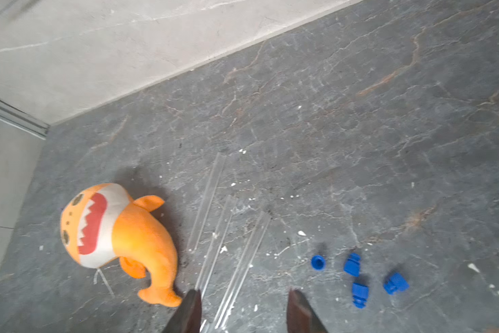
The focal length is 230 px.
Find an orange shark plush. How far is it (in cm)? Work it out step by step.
Location: (110, 227)
Endpoints: (70, 202), (176, 263)
Apparent span = sqrt((176 - 70)^2 + (263 - 202)^2) = 122 px
Real span ≈ 18.4 cm
Depth = focal length * real span / apparent span = 230 * 18.4 / 122 = 34.7 cm
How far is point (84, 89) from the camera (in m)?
0.578
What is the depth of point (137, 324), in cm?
33.6
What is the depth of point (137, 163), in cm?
45.5
